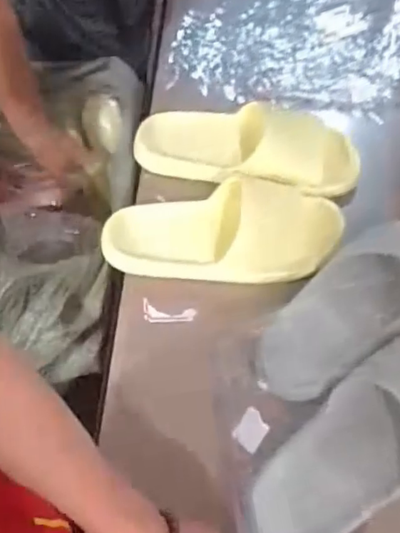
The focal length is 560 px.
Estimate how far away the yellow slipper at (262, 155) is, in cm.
61.2
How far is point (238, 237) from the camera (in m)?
0.55
